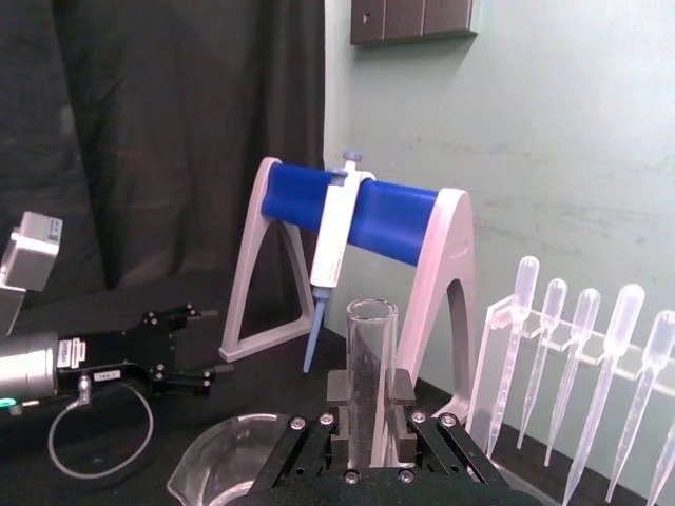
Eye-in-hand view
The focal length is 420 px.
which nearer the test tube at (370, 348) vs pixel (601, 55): The test tube at (370, 348)
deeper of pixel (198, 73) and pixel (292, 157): Pixel (292, 157)
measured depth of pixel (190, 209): 84cm
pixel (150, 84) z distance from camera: 72cm
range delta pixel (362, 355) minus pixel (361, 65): -72cm
